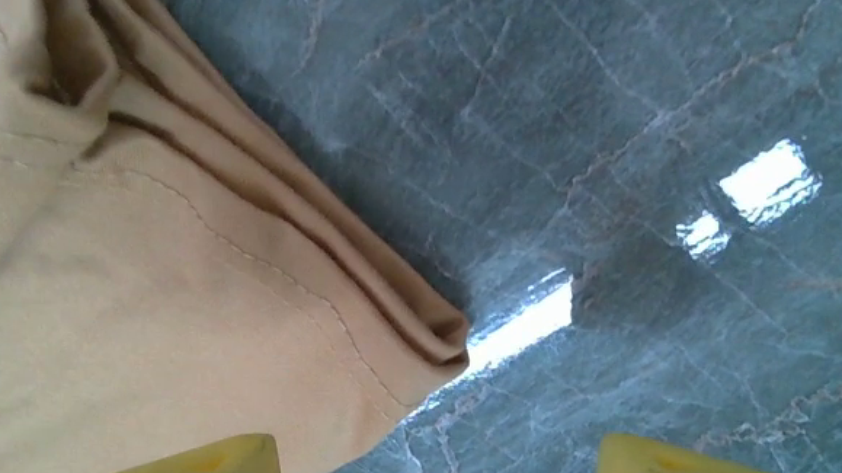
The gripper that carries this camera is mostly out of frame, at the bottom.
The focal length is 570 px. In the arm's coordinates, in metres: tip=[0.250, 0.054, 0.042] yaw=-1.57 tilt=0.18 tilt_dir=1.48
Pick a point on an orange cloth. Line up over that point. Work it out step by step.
Orange cloth: pixel (175, 293)
Going straight down, the gripper lands at: (456, 378)
Error right in the image ~ -0.061 m
Error up in the image ~ 0.012 m
Image right, in the arm's axes = (cos(yaw), sin(yaw)) = (cos(-1.57), sin(-1.57)) = (0.001, -1.000)
Image up, in the arm's axes = (-sin(yaw), cos(yaw)) = (1.000, 0.001)
Move = error right * image right + error up * image up = -0.061 * (0.001, -1.000) + 0.012 * (1.000, 0.001) = (0.012, 0.061) m
Goal = tip + move = (0.250, 0.054) + (0.012, 0.061) = (0.262, 0.115) m
Distance to move = sqrt(0.012**2 + 0.061**2) = 0.062 m
Already lined up (within 0.02 m)? 0.062 >= 0.02, so no
